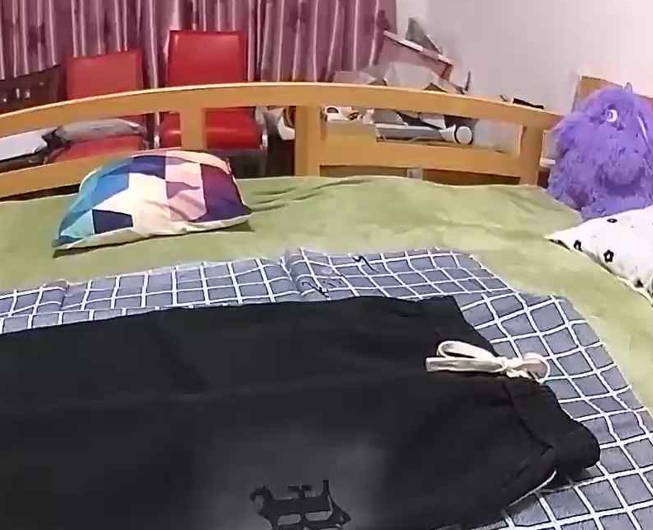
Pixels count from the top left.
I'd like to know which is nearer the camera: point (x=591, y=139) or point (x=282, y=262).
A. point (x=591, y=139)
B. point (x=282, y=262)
B. point (x=282, y=262)
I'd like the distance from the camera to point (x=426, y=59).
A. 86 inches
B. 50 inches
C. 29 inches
A. 86 inches
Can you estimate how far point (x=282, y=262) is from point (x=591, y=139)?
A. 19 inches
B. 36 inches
B. 36 inches
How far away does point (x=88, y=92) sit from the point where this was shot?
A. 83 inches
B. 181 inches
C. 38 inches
A. 83 inches
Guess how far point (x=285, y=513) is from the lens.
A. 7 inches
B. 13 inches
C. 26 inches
B. 13 inches
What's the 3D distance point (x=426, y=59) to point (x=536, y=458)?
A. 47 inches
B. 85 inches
B. 85 inches
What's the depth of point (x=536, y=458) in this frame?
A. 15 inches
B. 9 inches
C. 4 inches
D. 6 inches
A. 15 inches
